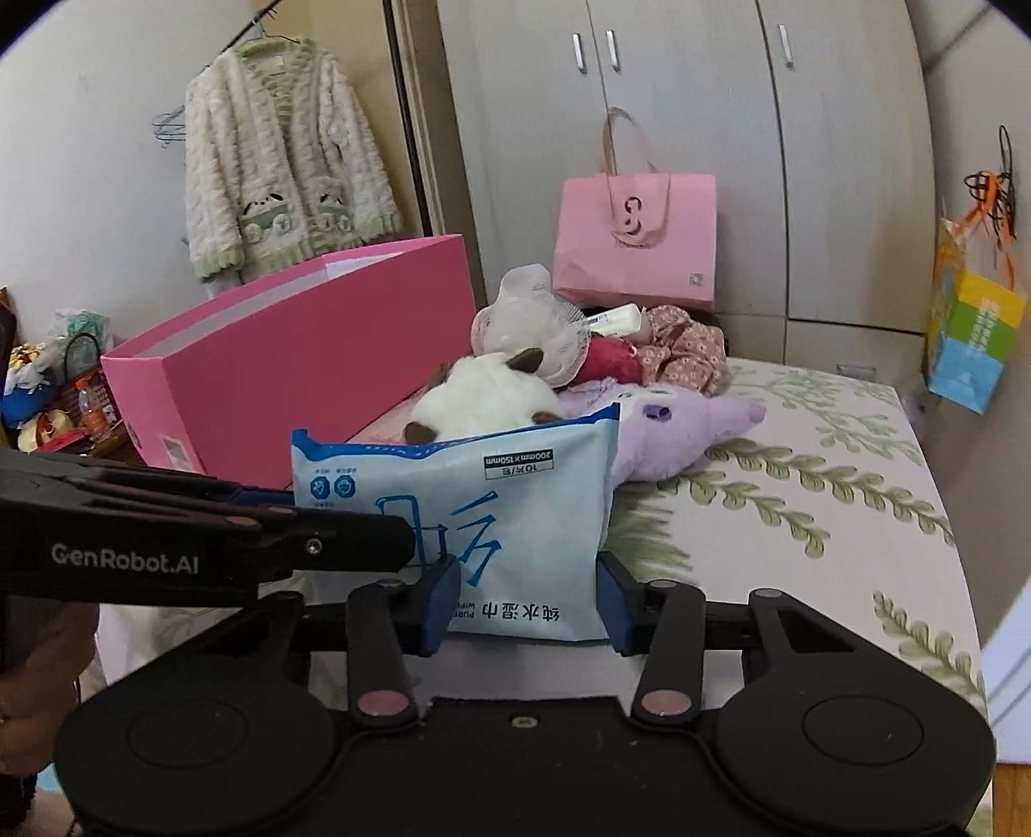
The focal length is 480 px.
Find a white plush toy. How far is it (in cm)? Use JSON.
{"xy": [476, 399], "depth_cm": 20.3}
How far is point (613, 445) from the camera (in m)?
0.138
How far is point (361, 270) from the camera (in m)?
0.299
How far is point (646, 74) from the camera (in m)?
0.713
